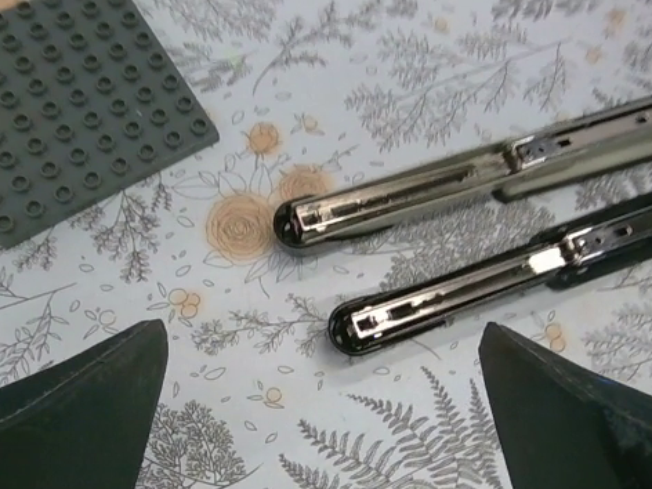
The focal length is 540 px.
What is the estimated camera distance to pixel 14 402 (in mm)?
86

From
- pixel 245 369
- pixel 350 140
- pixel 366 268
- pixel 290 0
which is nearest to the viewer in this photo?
pixel 245 369

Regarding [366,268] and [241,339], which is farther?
[366,268]

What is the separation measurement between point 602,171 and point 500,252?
89mm

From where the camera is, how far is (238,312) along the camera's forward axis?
0.286 m

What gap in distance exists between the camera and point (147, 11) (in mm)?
334

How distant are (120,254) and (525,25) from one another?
300 millimetres

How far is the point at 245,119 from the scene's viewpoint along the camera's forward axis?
0.321 metres

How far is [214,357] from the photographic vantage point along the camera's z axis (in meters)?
0.278

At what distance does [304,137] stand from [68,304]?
0.159 metres

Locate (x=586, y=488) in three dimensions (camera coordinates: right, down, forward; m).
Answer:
(0.044, 0.041, 0.088)

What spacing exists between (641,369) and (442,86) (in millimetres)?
207

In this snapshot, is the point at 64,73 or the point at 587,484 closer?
the point at 587,484

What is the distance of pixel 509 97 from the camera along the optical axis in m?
0.351

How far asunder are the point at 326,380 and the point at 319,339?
0.022 m

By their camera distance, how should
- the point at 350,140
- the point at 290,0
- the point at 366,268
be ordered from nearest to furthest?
the point at 366,268
the point at 350,140
the point at 290,0

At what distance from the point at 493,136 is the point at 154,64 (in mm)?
207

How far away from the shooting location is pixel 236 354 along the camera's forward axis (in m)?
0.280

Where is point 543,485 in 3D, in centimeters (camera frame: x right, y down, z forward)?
(4.3, 4.8, 10.5)

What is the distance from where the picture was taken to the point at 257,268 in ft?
0.967

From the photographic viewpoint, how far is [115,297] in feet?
0.920

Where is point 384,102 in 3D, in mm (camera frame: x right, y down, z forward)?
(36, -87, 337)

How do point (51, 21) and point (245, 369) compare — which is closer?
point (245, 369)
